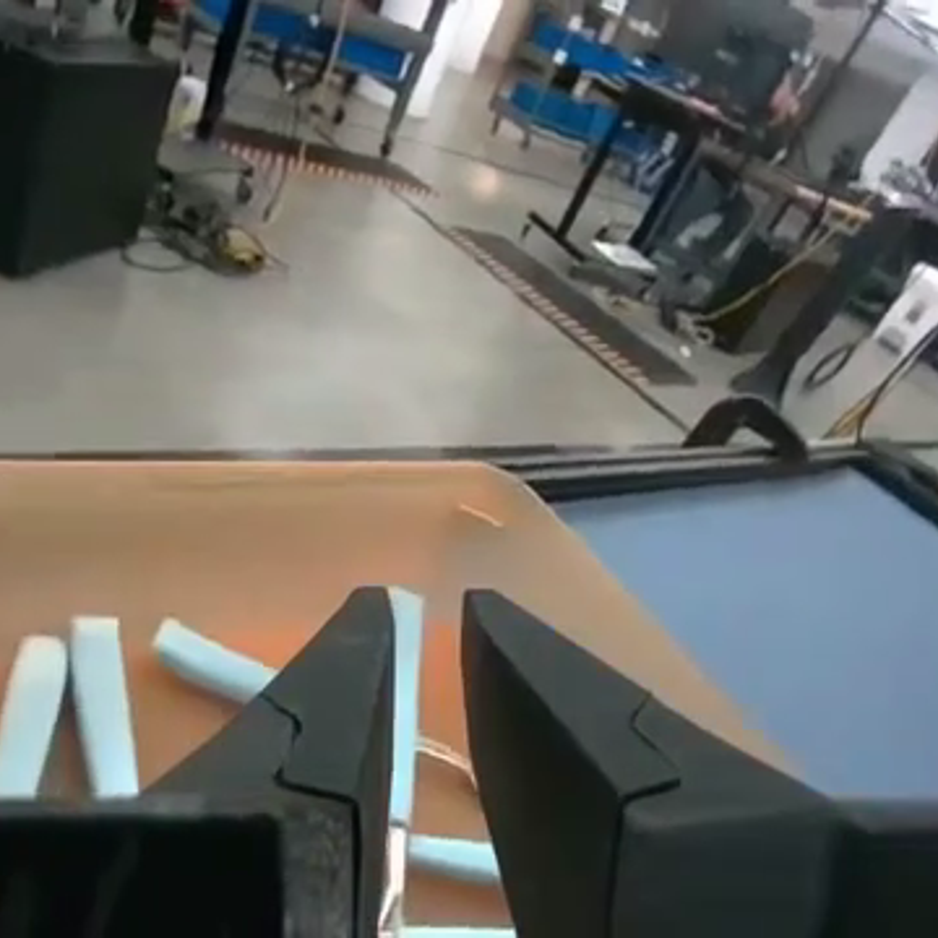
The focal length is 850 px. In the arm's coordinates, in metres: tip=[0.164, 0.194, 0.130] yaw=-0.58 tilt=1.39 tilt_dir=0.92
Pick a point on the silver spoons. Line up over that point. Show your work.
Silver spoons: pixel (105, 704)
Where the gripper would land: below the image
Error right in the image ≈ -0.040 m
Error up in the image ≈ 0.089 m
Image right, in the arm's axes = (cos(yaw), sin(yaw)) = (cos(-0.58), sin(-0.58)) = (0.836, -0.548)
Image up, in the arm's axes = (-sin(yaw), cos(yaw)) = (0.548, 0.836)
Move = error right × image right + error up × image up = -0.040 × (0.836, -0.548) + 0.089 × (0.548, 0.836) = (0.015, 0.096) m
New position = tip + move = (0.164, 0.194) + (0.015, 0.096) = (0.179, 0.290) m
Distance to move = √(0.015² + 0.096²) = 0.097 m
Lined up before moving (within 0.02 m)? 0.097 ≥ 0.02, so no
